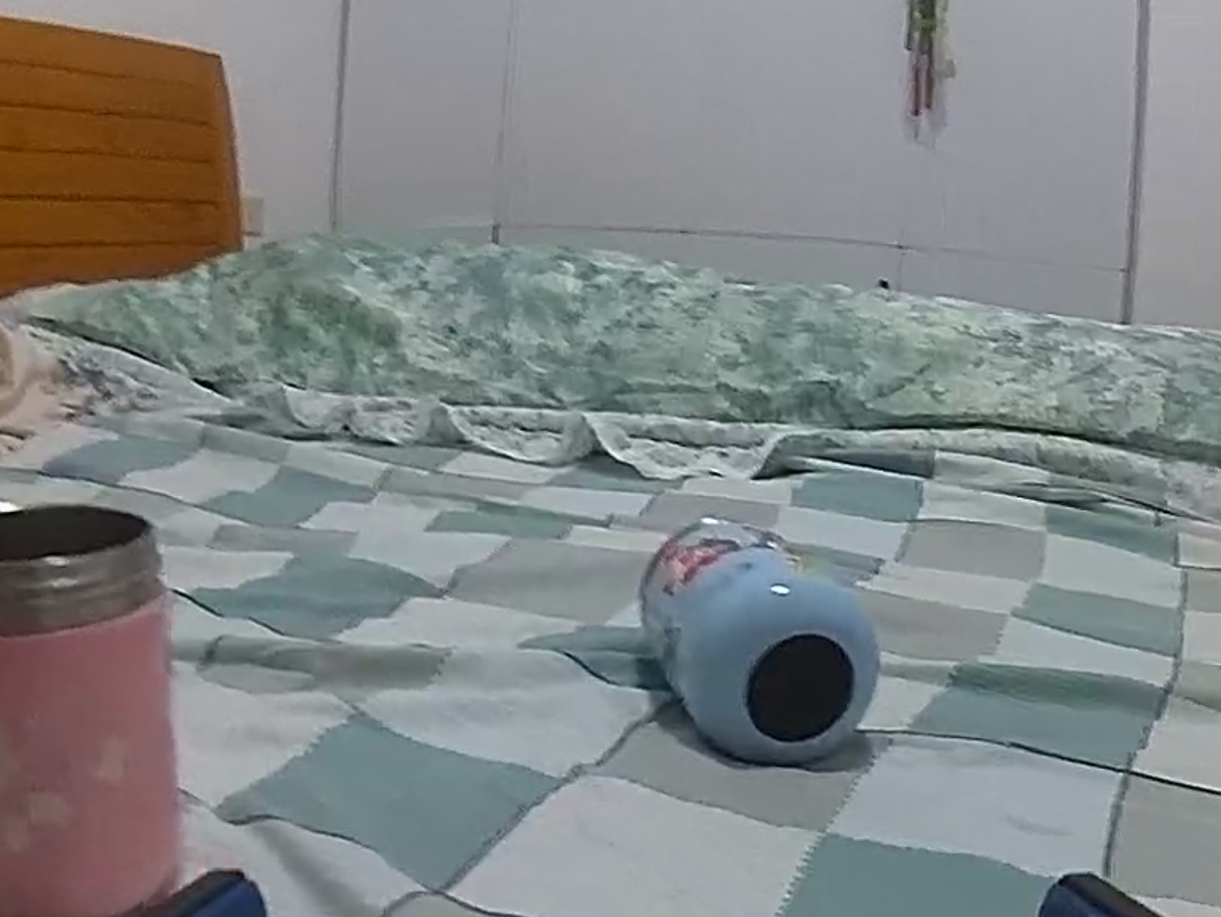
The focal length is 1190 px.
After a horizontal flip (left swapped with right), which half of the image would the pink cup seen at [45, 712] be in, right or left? Right.
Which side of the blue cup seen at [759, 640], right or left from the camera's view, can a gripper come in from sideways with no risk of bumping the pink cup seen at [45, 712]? Right.
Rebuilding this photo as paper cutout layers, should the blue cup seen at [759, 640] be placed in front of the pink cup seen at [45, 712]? No.
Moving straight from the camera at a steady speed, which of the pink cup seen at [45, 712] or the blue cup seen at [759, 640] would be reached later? The blue cup.
